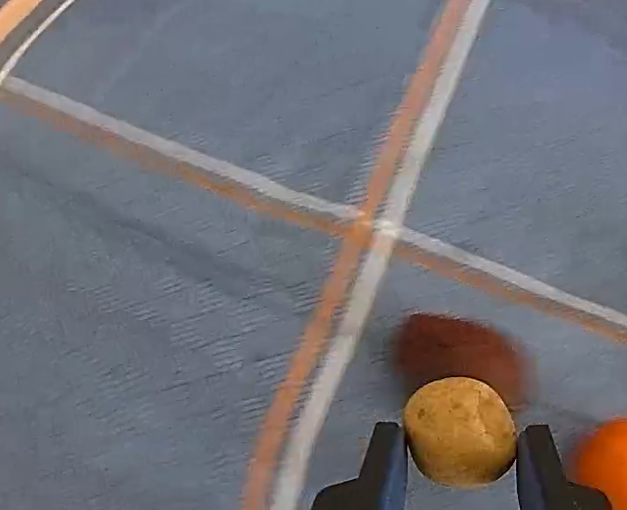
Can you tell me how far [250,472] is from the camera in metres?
0.166

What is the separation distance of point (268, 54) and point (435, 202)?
102mm

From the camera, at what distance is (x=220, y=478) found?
0.165 metres

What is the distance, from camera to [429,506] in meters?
0.161

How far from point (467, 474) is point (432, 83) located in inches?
6.85

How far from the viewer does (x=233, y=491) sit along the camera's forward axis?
0.163 metres

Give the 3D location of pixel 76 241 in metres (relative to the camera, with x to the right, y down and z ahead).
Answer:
(-0.090, -0.006, 0.198)

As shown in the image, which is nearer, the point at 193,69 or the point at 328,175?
the point at 328,175

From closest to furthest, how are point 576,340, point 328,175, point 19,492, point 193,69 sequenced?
point 19,492 → point 576,340 → point 328,175 → point 193,69

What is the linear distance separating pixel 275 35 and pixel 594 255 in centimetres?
17.0

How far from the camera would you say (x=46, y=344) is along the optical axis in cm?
18.2

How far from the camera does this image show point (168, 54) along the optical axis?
239 mm

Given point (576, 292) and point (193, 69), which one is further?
point (193, 69)

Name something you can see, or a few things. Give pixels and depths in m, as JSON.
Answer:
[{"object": "tan round fruit", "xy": [460, 435], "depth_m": 0.114}]

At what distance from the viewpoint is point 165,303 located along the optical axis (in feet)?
0.621

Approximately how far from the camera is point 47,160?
214mm

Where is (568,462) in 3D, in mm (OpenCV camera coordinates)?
(84, 71, 166)

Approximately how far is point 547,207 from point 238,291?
12.4cm
